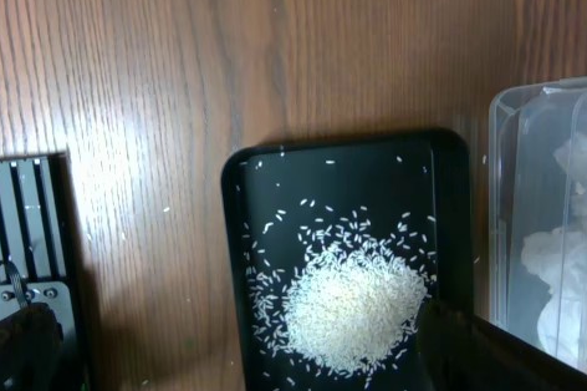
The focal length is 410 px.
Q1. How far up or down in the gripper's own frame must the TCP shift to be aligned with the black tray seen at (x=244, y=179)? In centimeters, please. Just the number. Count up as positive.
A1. -7.8

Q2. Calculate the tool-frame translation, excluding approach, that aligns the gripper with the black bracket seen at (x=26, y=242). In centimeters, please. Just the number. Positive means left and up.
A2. +17.6, -12.5

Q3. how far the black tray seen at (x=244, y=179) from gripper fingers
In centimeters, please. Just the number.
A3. 24.9

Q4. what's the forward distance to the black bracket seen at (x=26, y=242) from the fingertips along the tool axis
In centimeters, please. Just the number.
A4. 21.2

